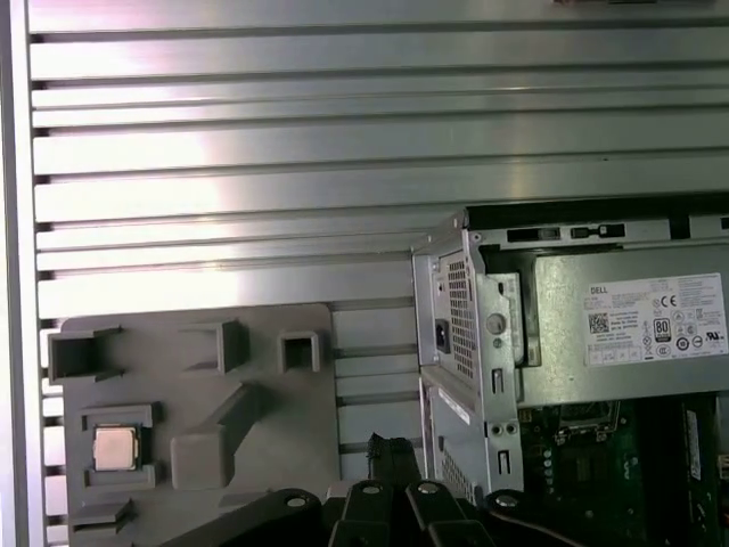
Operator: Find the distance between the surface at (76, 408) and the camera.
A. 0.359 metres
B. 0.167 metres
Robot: A
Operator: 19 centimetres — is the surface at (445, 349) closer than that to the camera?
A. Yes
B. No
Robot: B
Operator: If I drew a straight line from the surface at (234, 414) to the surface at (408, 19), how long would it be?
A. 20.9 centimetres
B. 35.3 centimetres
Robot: B
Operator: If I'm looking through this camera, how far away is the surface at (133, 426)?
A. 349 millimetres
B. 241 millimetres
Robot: A
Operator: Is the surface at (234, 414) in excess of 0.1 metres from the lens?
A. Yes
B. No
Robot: A
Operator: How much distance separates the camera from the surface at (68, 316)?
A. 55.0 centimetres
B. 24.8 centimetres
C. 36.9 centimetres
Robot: C
